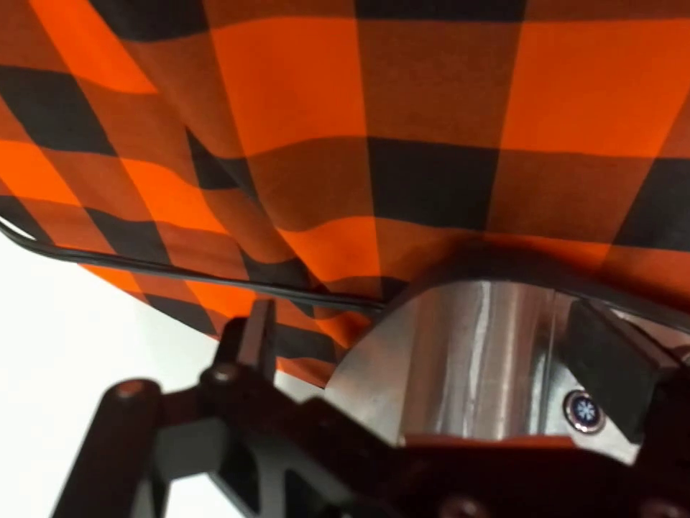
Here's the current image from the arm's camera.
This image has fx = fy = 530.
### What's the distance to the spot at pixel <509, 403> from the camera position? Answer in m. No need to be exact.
It's roughly 0.17 meters from the lens.

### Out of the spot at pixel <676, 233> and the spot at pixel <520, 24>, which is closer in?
The spot at pixel <520, 24> sits closer.

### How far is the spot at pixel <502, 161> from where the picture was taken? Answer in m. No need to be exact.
Looks like 0.16 meters.

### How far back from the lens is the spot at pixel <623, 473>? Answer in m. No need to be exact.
The depth is 0.09 meters.

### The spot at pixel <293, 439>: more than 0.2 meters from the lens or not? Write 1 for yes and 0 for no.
0

